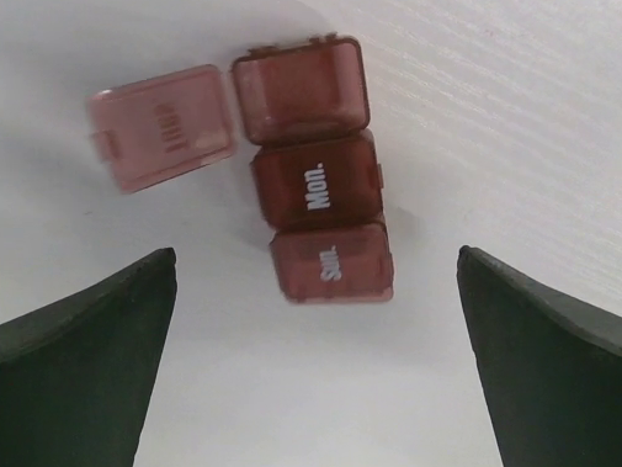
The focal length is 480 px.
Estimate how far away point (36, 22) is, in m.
0.16
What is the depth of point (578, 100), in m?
0.15
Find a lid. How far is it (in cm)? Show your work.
Location: (301, 94)
Opposite edges: (239, 103), (364, 80)
Size in pixels = sqrt((364 - 239)**2 + (103 - 80)**2) = 127 px
True size ~ 3.7 cm
Distance from the camera = focal length * true size / size in pixels = 480 * 3.7 / 127 = 14.0 cm
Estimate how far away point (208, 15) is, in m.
0.15
